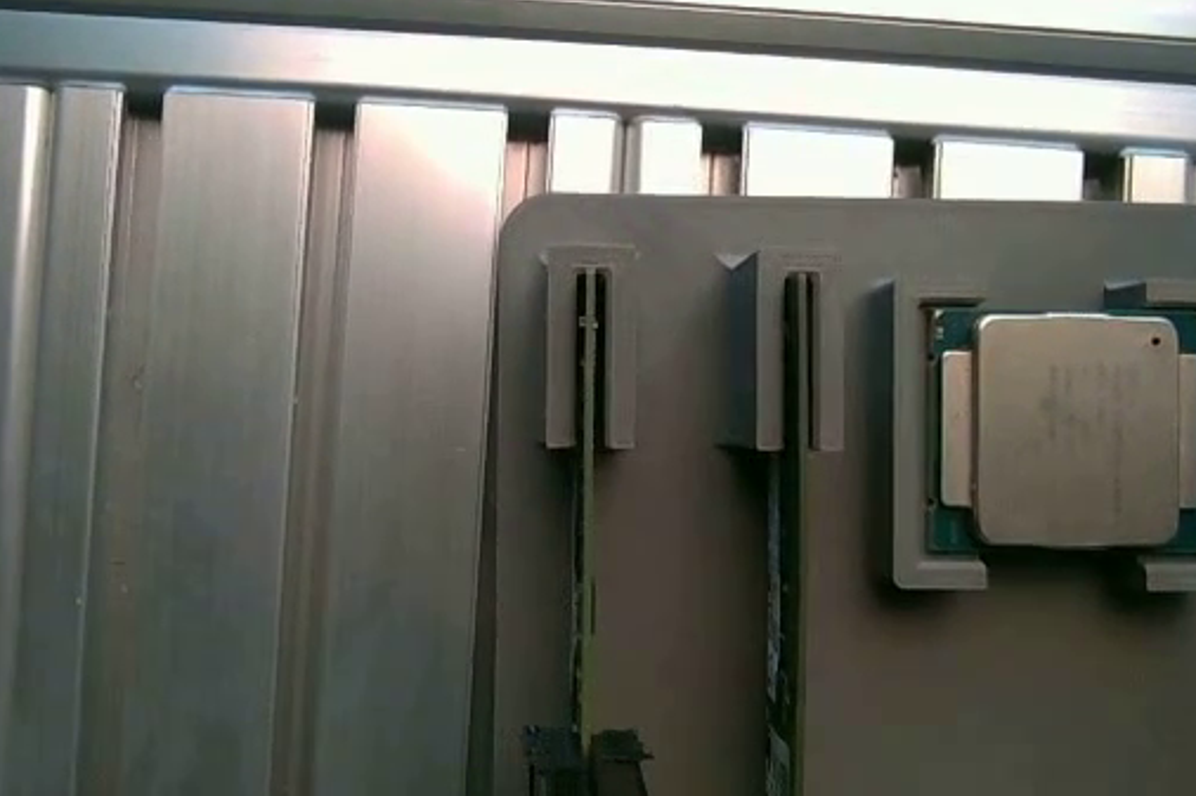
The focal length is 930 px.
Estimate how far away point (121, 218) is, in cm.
19.2
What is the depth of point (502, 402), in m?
0.187
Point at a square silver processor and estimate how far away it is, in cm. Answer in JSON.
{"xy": [1074, 390], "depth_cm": 16.9}
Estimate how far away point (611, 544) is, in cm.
18.2
